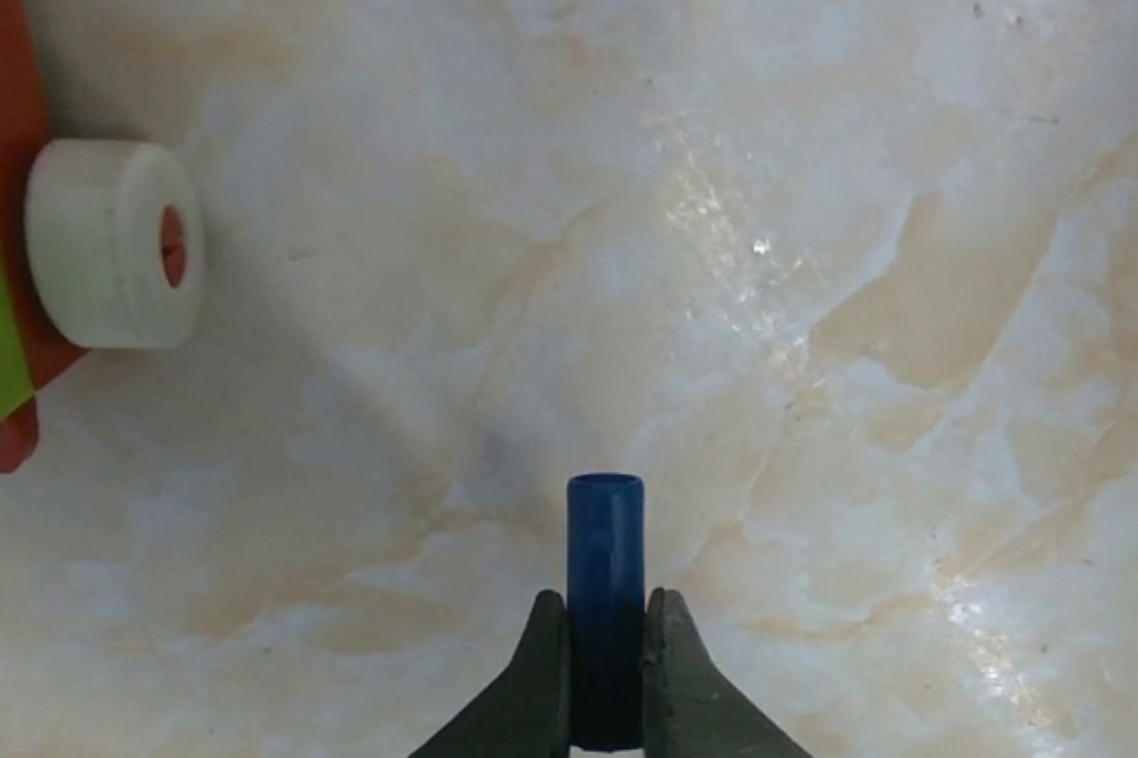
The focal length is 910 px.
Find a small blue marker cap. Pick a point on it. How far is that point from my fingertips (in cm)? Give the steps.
Where the fingertips would meet: at (617, 613), depth ≈ 14.9 cm
Small blue marker cap: at (605, 528), depth ≈ 12.5 cm
Forward = object depth - fingertip depth = 12.5 - 14.9 = -2.4 cm
Right of the fingertips ≈ -0.2 cm
Down from the fingertips ≈ -1.5 cm
Straight-line distance = sqrt(forward^2 + right^2 + down^2) = sqrt((-2.4)^2 + (-0.2)^2 + (-1.5)^2) = 2.8 cm
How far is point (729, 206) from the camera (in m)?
0.139
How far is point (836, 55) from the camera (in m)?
0.130
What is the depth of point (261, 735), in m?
0.181
